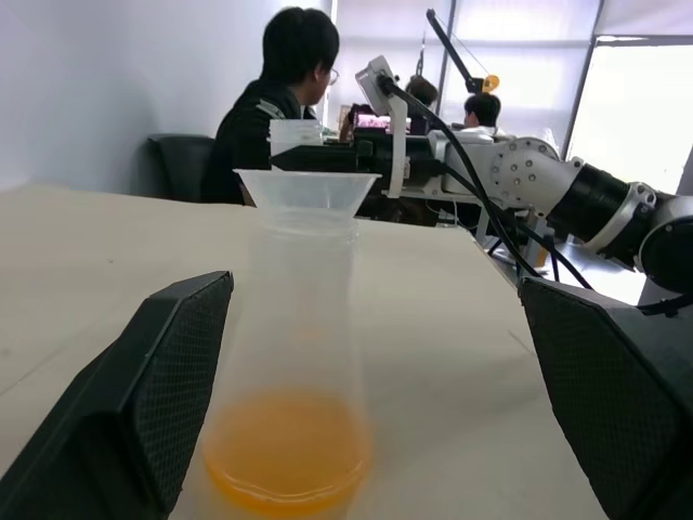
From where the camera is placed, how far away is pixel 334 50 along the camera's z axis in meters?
1.030

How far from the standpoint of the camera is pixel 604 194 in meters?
0.320

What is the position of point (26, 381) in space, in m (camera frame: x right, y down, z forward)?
(-0.205, 0.077, 0.269)

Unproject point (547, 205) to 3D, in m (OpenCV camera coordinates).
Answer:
(0.157, -0.044, 0.332)

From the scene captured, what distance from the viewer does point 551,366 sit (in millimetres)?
86

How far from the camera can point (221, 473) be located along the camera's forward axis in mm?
209

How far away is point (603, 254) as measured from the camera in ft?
1.101

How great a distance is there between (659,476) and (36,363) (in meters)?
0.347

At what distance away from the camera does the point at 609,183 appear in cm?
32.2

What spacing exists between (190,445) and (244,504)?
0.144 m

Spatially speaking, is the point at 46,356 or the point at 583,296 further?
the point at 46,356

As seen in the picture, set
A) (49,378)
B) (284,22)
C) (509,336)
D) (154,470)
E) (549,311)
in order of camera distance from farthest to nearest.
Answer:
1. (284,22)
2. (509,336)
3. (49,378)
4. (549,311)
5. (154,470)

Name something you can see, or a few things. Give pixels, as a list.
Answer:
- funnel [305,187]
- orange liquid [287,452]

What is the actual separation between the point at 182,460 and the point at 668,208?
36.5 centimetres

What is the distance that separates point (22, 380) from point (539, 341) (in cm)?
31.2

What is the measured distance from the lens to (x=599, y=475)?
0.070 meters

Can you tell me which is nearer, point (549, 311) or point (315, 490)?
point (549, 311)

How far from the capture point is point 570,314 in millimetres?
78
